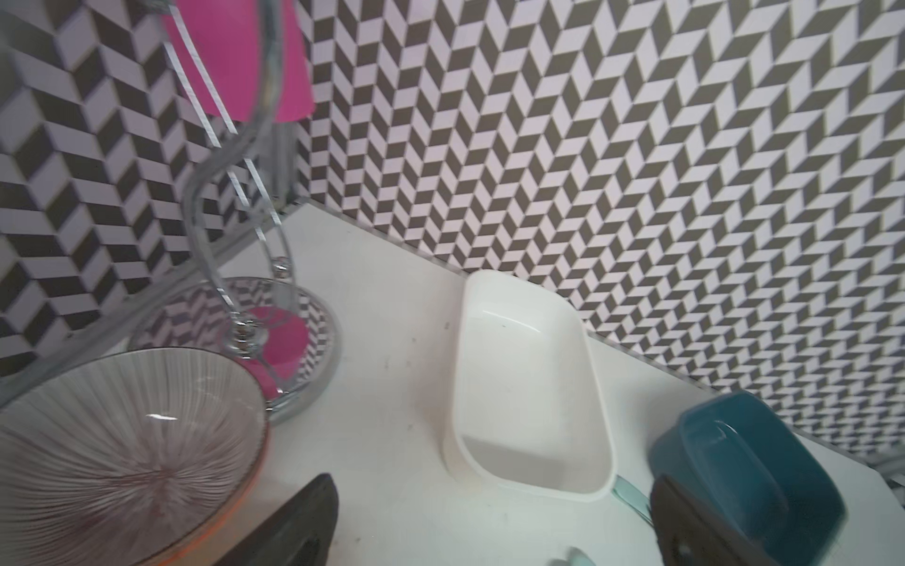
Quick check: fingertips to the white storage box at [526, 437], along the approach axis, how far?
Roughly 0.18 m.
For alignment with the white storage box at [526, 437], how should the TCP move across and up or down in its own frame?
Right by 0.05 m; down by 0.19 m.
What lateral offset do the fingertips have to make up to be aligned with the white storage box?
Right by 0.05 m.
